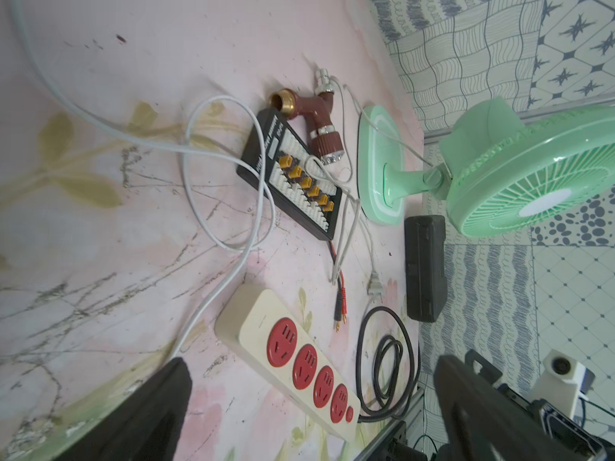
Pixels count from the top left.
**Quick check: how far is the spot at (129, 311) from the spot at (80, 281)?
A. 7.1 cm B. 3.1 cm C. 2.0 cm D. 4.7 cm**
B

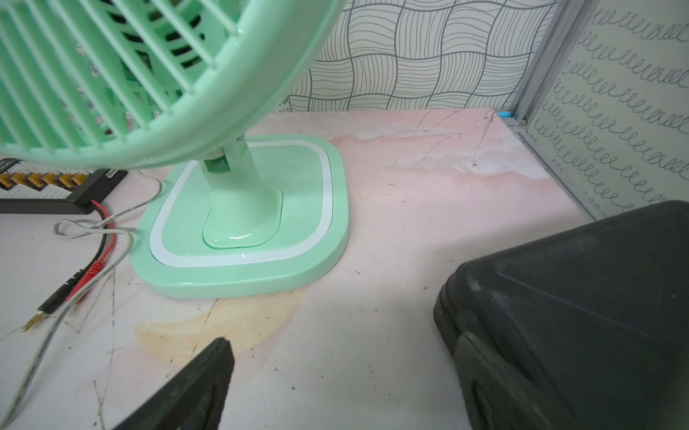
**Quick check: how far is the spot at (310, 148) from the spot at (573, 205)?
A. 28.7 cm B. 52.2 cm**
A

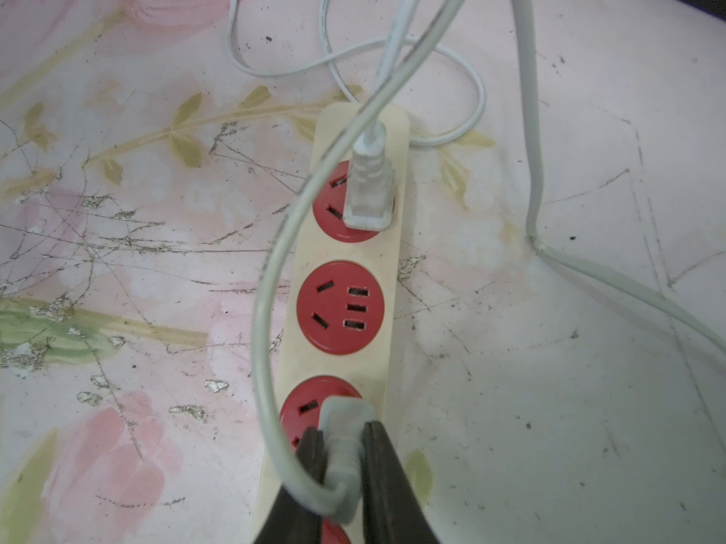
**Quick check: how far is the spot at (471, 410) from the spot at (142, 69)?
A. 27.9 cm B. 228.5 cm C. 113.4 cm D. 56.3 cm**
A

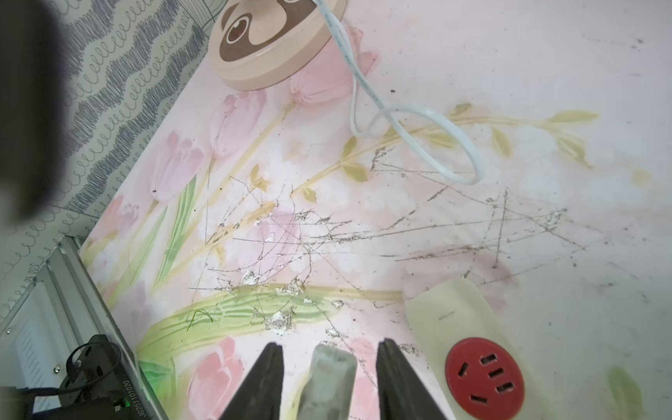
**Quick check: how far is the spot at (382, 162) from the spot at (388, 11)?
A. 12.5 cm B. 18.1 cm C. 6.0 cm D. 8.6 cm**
B

